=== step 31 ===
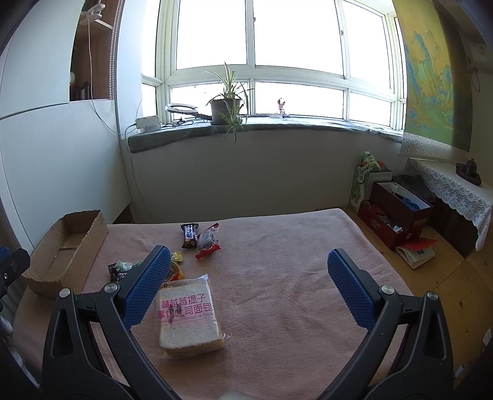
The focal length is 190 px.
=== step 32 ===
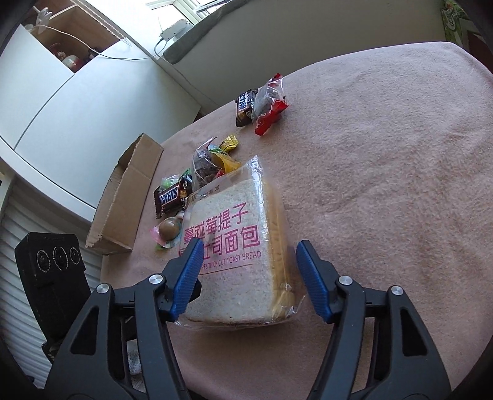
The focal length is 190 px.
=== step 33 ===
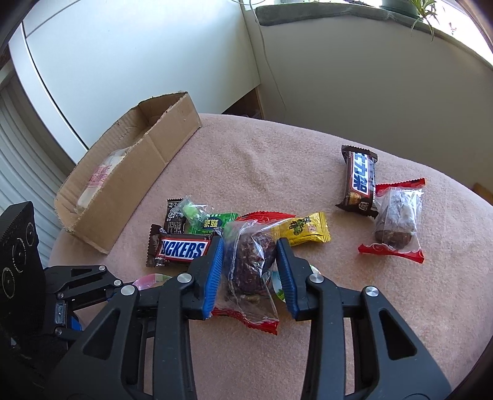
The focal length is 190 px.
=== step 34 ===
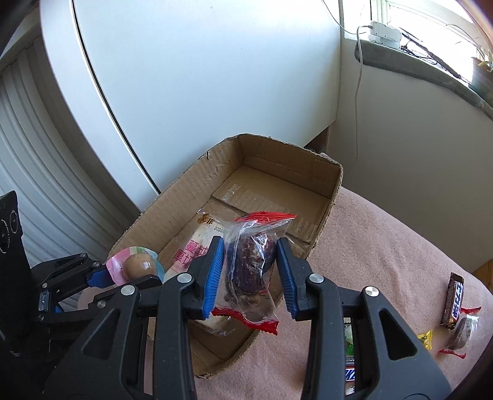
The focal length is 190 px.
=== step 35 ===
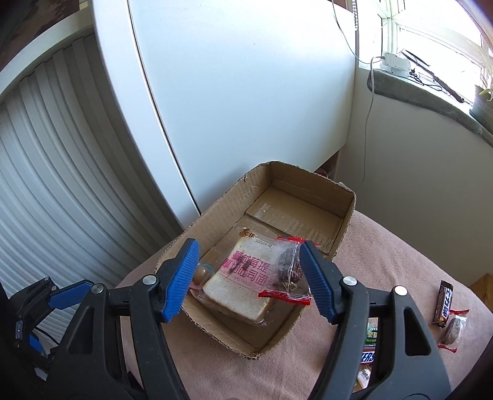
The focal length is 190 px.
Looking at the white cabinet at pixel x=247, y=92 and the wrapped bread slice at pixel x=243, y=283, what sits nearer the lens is the wrapped bread slice.
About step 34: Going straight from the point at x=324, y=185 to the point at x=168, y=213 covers 20.7 cm.
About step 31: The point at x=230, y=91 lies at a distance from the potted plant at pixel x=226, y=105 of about 8.1 cm.
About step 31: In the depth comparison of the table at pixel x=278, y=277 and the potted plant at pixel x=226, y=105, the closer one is the table.
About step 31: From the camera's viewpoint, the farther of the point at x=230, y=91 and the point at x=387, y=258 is the point at x=230, y=91.
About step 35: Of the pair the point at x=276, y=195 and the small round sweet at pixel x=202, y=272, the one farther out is the point at x=276, y=195.
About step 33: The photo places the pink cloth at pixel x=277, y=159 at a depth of 20.8 cm.
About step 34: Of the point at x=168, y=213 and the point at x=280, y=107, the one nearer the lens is the point at x=168, y=213.
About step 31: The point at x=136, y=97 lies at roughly 84.0 cm from the camera.
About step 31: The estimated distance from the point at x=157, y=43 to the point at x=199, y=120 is 89.5 cm.
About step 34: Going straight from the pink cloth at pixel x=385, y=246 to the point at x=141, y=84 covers 35.9 cm.
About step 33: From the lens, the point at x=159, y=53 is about 32.6 cm away.
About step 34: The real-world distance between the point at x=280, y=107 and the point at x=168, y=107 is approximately 24.8 cm.
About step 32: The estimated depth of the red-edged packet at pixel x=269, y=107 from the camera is 18.4 cm.
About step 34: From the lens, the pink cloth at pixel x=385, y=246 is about 18.8 cm away.
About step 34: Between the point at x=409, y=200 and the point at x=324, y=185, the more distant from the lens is the point at x=409, y=200.
